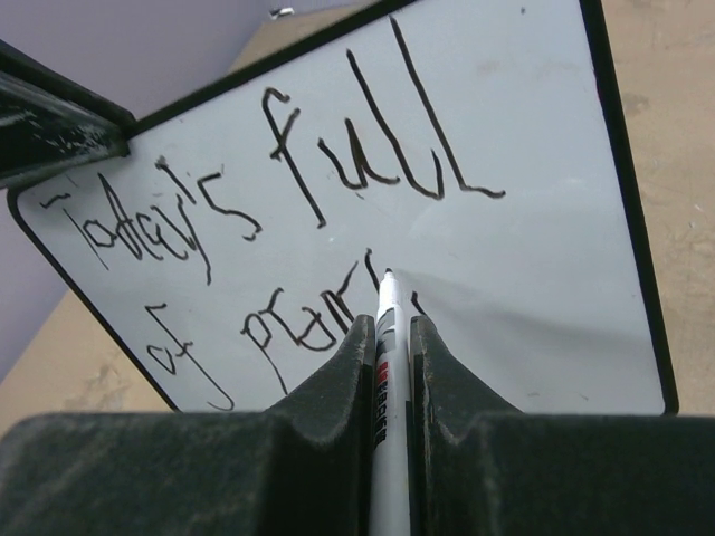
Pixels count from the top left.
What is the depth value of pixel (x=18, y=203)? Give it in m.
0.27
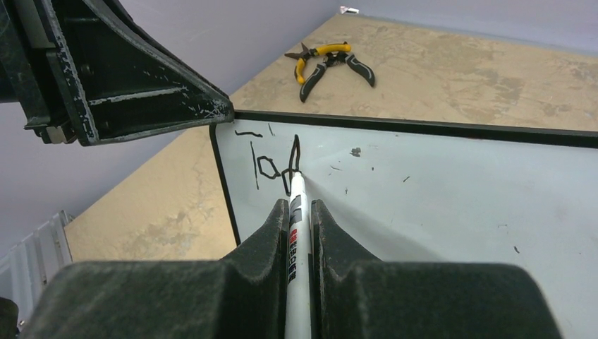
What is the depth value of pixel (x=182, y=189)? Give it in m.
0.49
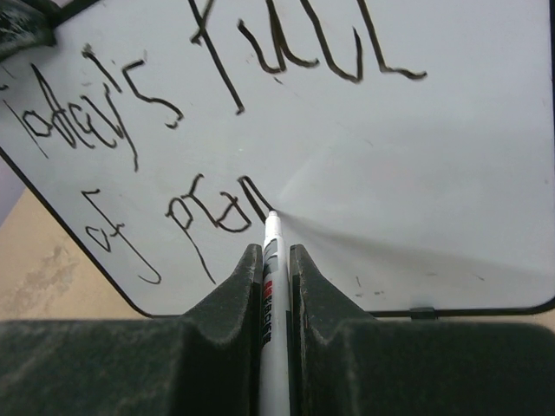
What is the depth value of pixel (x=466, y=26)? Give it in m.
0.13
